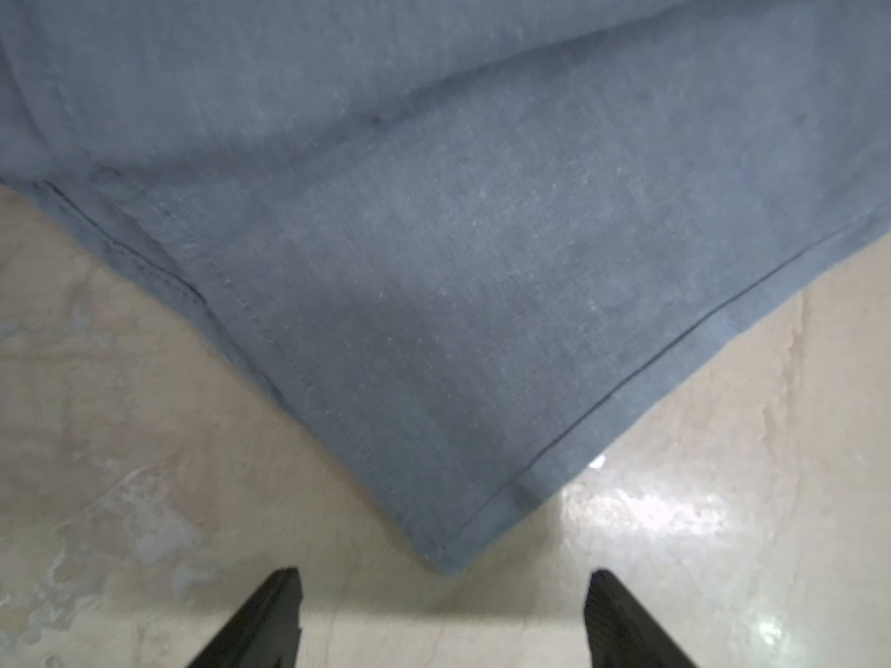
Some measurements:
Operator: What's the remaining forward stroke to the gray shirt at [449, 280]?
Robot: 3.0 cm
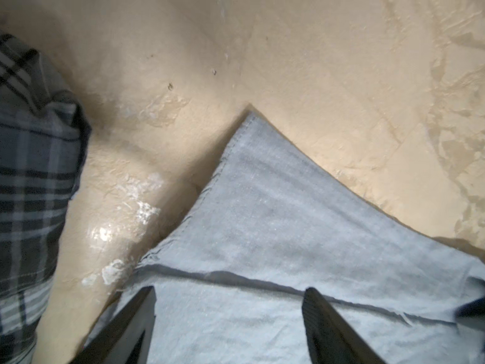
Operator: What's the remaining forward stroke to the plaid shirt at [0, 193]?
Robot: 1.0 cm
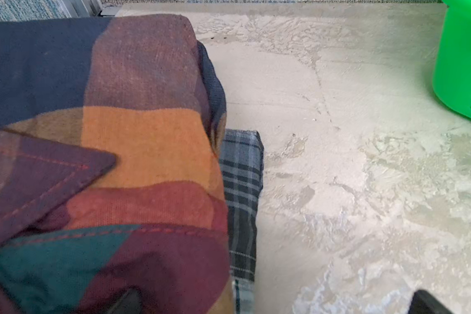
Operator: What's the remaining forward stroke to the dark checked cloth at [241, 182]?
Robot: 8.3 cm
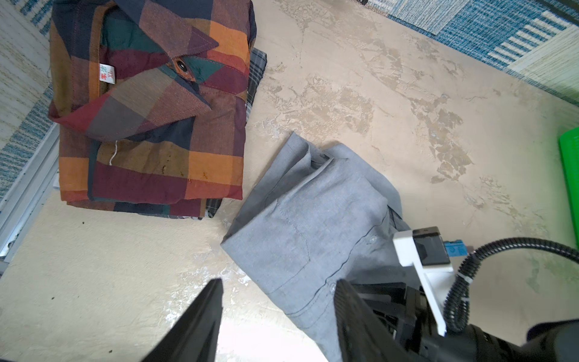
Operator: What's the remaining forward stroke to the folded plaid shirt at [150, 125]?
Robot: 16.1 cm
